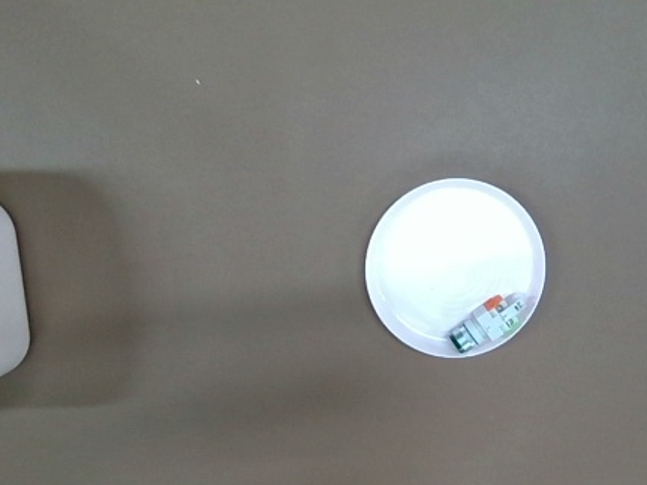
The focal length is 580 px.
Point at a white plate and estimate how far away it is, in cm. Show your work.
Position in the image: (456, 243)
Edges: (392, 331), (519, 204)
Apparent size = √((519 − 392)² + (331 − 204)²) = 180 px
Actual size ≈ 18.4 cm
Depth = focal length × actual size / apparent size = 580 × 18.4 / 180 = 59.3 cm
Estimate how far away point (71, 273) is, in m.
0.622
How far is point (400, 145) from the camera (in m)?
0.588
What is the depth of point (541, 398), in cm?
63.6
